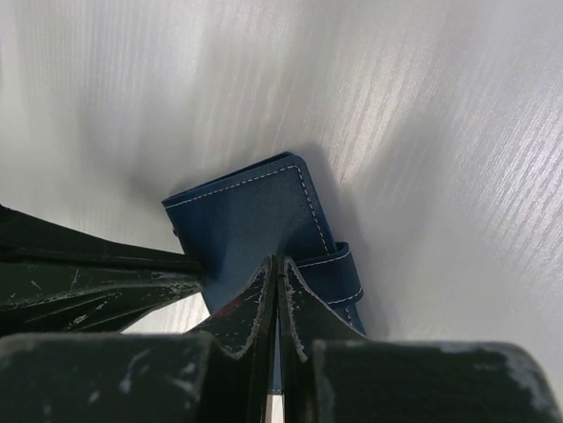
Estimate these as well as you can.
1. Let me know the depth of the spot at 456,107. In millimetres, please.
About 121mm.
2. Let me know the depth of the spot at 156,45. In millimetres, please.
About 162mm.
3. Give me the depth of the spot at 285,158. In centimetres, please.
About 14.5cm.
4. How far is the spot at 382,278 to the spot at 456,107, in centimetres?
About 7.1cm.
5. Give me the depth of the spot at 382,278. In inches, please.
About 6.0in.
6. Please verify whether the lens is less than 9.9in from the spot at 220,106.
Yes.
